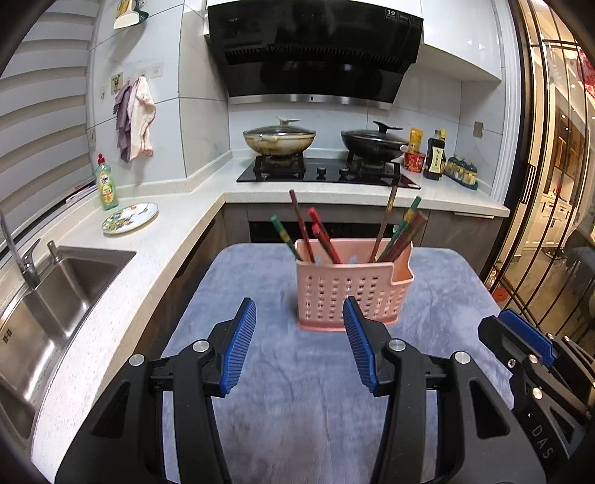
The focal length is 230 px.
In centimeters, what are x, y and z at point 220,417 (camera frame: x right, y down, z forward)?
(-10.6, 23.8, 22.8)

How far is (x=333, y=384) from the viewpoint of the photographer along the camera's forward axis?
0.279m

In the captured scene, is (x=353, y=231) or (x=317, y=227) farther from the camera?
(x=353, y=231)

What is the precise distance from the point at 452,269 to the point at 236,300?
51.9cm

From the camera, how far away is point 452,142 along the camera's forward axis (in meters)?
1.141

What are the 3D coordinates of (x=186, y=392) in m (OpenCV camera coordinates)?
(-0.034, 0.046, 0.052)

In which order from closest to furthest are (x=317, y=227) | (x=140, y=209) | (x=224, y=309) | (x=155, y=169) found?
(x=317, y=227), (x=224, y=309), (x=140, y=209), (x=155, y=169)

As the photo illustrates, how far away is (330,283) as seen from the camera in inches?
12.19

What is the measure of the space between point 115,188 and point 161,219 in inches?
17.51

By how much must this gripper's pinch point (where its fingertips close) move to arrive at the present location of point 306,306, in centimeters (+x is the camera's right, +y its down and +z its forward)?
(1.4, 6.5, 21.3)

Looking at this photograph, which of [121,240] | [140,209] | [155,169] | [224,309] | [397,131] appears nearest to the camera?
[224,309]

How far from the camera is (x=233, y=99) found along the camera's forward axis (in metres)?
1.018

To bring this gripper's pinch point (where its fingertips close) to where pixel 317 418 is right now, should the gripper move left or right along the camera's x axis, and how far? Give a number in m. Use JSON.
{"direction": "right", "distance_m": 0.026}

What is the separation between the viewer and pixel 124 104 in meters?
0.511

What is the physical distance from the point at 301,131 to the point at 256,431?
940mm

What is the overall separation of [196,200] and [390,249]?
61.7 cm

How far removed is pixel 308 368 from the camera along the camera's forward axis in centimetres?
30.4

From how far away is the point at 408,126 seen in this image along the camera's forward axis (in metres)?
1.120

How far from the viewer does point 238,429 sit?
21.6 cm

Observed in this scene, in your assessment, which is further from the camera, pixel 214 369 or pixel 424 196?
pixel 424 196

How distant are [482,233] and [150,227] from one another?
133.3cm

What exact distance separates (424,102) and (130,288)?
156.8 centimetres

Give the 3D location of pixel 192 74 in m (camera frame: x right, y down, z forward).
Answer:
(-0.394, -0.622, 0.615)

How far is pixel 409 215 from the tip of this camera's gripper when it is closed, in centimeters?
22.2

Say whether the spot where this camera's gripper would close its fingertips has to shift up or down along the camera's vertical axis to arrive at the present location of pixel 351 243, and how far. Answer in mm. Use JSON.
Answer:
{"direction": "up", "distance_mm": 31}

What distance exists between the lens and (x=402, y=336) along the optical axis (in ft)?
1.114

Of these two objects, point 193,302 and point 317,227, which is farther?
point 193,302
